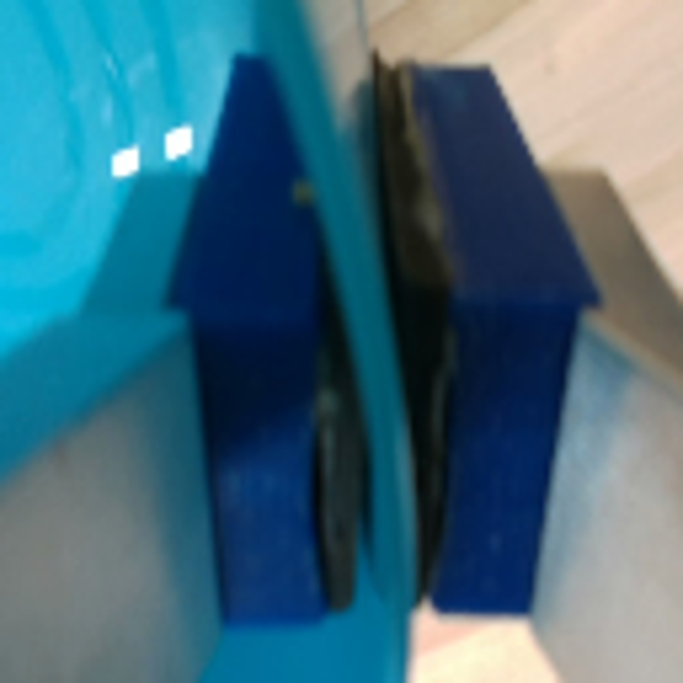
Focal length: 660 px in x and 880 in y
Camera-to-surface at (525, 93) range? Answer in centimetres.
39.6 centimeters.
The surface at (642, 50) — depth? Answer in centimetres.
38.6 centimeters.
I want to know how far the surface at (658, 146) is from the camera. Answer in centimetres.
40.7 centimeters.
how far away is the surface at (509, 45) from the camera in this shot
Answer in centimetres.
38.6 centimeters.
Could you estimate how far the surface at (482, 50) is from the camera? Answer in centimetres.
38.7 centimeters.
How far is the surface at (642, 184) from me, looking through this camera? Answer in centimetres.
41.5 centimeters.
